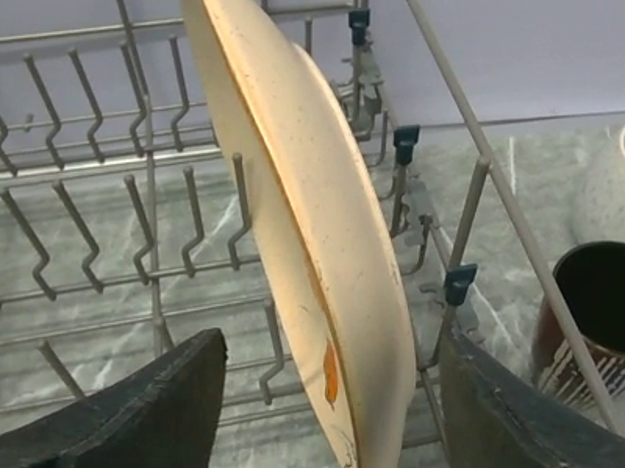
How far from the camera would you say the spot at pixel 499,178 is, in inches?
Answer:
8.9 inches
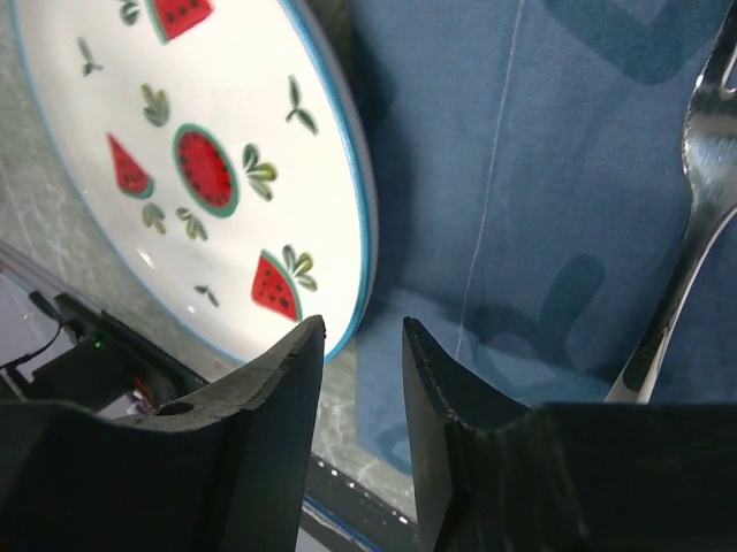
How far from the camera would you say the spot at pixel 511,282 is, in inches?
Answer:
5.4 inches
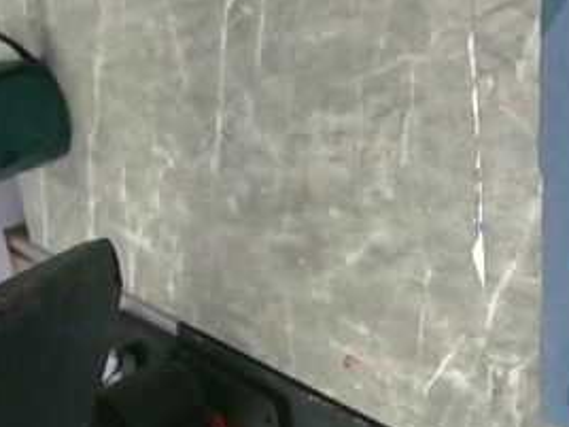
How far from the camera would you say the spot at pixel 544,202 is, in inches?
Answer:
12.4 inches
